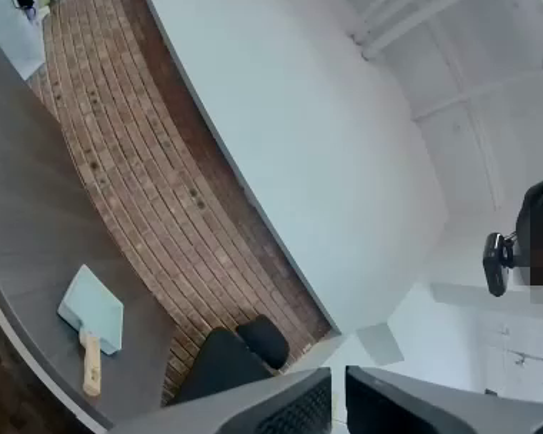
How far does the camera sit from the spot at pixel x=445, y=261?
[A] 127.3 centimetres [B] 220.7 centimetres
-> [A]
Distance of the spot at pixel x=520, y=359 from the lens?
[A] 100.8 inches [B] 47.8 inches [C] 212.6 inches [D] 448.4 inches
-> [B]
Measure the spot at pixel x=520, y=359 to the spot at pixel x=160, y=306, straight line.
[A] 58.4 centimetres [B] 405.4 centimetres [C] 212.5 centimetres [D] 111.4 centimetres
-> [B]
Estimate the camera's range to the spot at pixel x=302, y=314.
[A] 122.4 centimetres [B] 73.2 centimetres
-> [A]
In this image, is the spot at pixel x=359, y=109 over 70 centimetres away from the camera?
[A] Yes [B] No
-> [A]
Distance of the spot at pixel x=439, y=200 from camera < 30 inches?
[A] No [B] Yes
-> [A]
